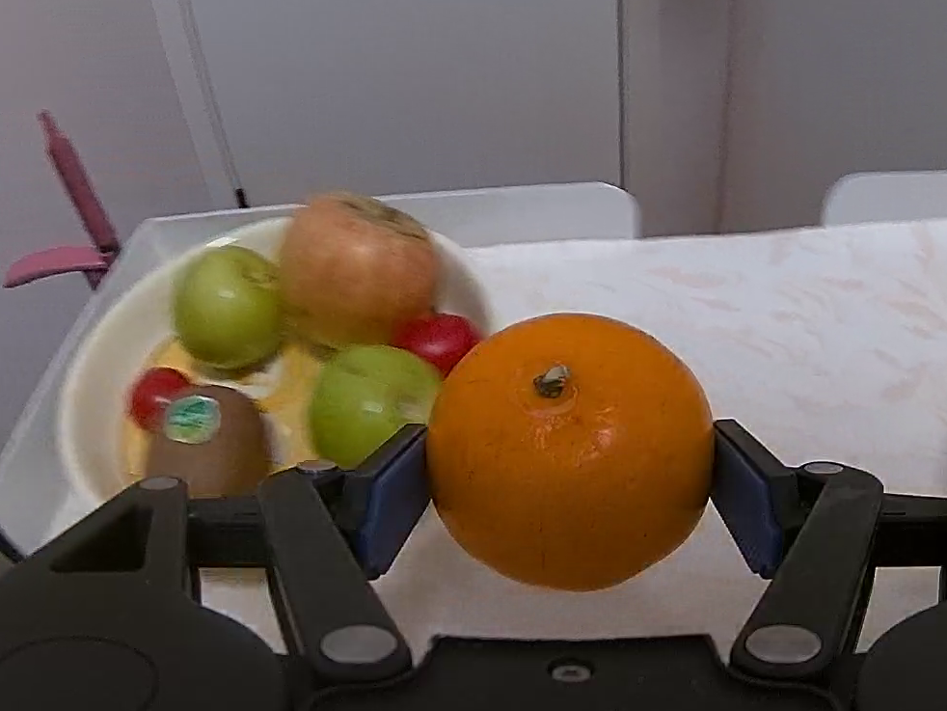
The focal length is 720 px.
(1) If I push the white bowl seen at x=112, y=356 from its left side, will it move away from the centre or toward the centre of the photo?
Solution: Toward the centre
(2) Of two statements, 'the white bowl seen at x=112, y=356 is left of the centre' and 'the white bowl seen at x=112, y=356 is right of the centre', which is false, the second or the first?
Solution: The second
